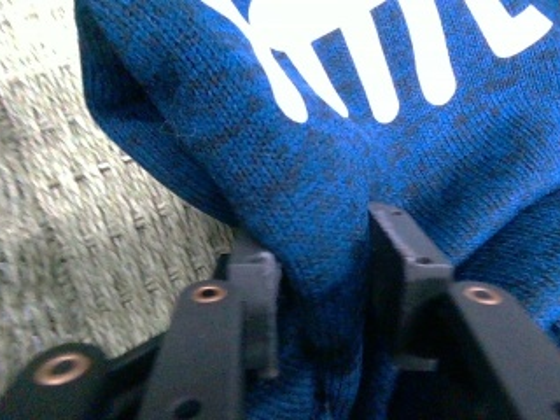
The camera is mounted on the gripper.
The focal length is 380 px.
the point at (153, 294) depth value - 16 cm.
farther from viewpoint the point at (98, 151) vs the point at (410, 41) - The point at (98, 151).
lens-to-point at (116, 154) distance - 16 cm.
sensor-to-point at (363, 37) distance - 13 cm.
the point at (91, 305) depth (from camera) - 15 cm.
